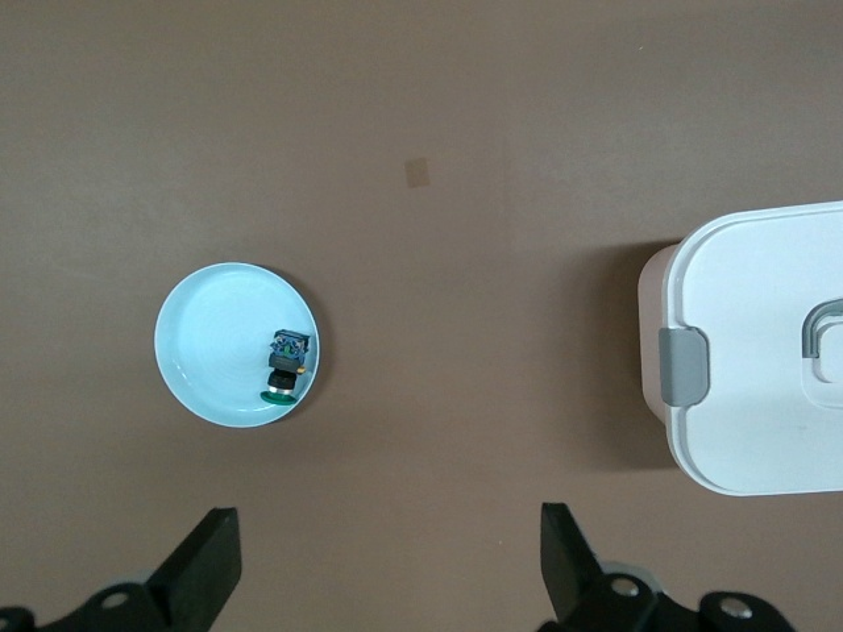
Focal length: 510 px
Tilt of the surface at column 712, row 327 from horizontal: 1 degree
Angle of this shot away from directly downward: 7 degrees
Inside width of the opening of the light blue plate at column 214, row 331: 17.4 centimetres
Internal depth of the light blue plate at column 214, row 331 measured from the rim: 1.5 centimetres
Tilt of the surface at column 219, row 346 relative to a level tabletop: 0 degrees
